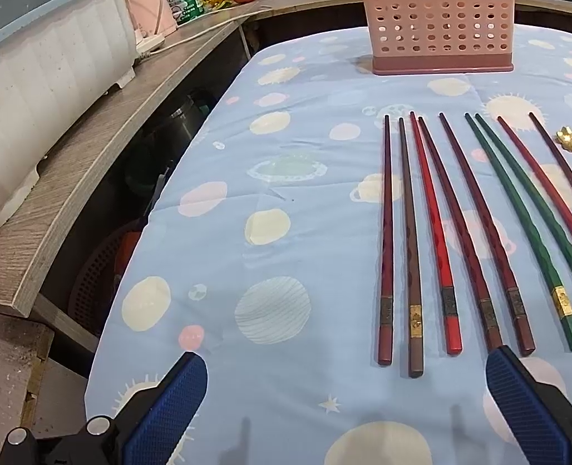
Tell me how far into the scene pixel (x=320, y=125) sits, measured from the camera. Give it in meters. 0.332 meters
Checking: how far is pixel (x=559, y=159) from pixel (x=175, y=452) in meters? 0.355 meters
Work out how far pixel (x=175, y=452) is from the camera's viewpoint. Give it in meters. 0.162 meters
Let me check the distance from pixel (x=564, y=392) to pixel (x=320, y=125). Give it in meters. 0.306 meters
In this picture, how far from the camera is pixel (x=564, y=392) in meters? 0.116 meters
Can you tell if pixel (x=559, y=159) is more than 0.39 meters away from the camera? Write 1 for yes and 0 for no. 0
Give the depth of pixel (x=64, y=267) relative to the camera. Give it in meters. 0.562 meters
What is the depth value of pixel (x=69, y=164) in meters? 0.313 meters
